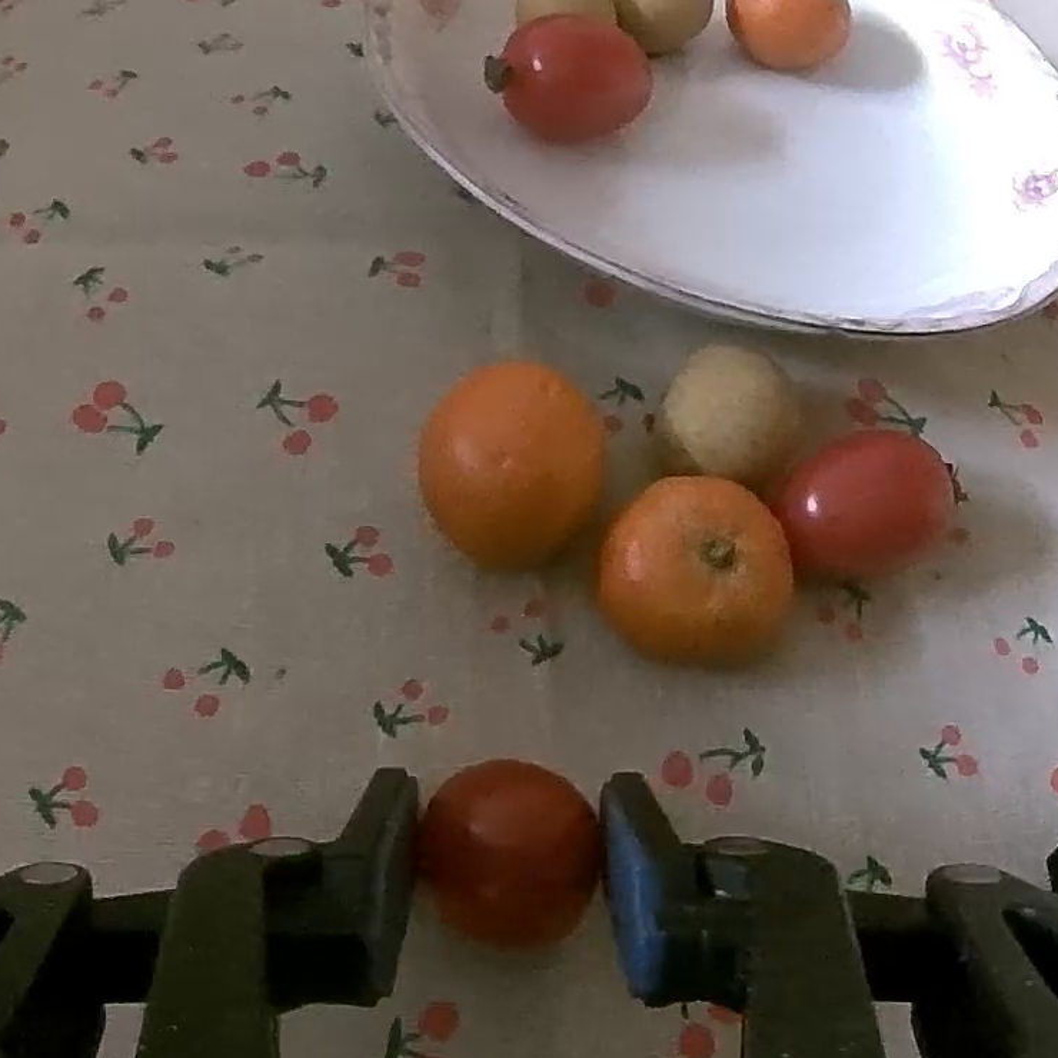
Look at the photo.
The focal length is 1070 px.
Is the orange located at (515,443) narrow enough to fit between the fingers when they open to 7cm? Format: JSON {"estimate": true}
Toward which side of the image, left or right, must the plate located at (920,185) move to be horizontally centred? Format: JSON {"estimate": "left"}
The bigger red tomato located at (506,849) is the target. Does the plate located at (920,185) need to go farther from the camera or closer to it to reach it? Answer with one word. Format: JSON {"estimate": "closer"}
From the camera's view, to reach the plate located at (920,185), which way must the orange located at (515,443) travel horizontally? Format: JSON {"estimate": "right"}
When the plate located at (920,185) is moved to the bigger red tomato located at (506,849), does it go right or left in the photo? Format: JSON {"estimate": "left"}
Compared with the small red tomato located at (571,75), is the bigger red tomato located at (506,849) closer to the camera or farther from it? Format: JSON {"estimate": "closer"}
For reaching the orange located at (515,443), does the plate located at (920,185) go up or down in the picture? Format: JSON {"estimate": "down"}
